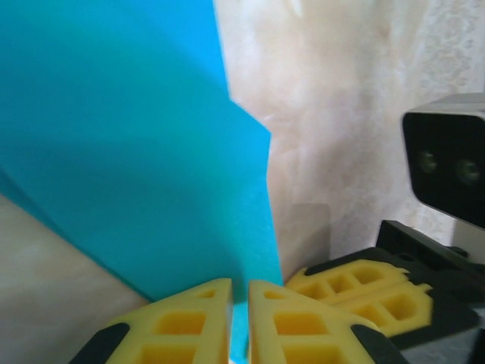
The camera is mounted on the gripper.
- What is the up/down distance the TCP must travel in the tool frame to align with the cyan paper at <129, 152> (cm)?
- 4.8 centimetres up.
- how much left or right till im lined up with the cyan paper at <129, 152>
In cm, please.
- 2.6 centimetres to the left.
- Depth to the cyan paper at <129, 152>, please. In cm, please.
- 6.9 centimetres.
